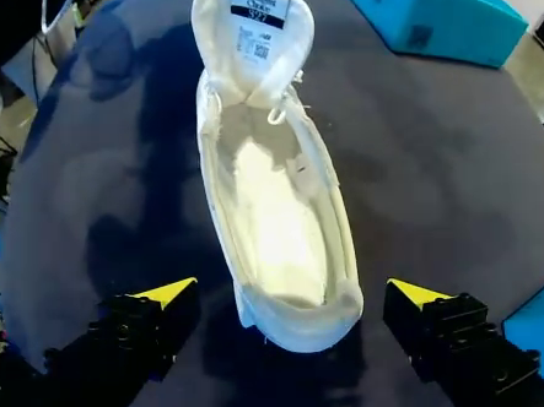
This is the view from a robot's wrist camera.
Operator: How big is the depth gap between the spot at (481, 171) and the spot at (276, 212)? In centimetres, please.
Robot: Roughly 3.2 centimetres farther from the camera.
Operator: Next, the distance between the spot at (276, 212) and the spot at (378, 384). In centimetres, please.
Robot: ~18.4 centimetres
Operator: From the camera's point of view, which is nearer: the spot at (480, 174) or the spot at (504, 101)?
Robot: Going with the spot at (480, 174).
Operator: Calculate the distance from the spot at (480, 174) to the spot at (160, 79). In centimetres, please.
Robot: They're about 44.6 centimetres apart.
Operator: 57 centimetres: is the spot at (160, 79) farther than that from the camera? True or false?
Robot: false
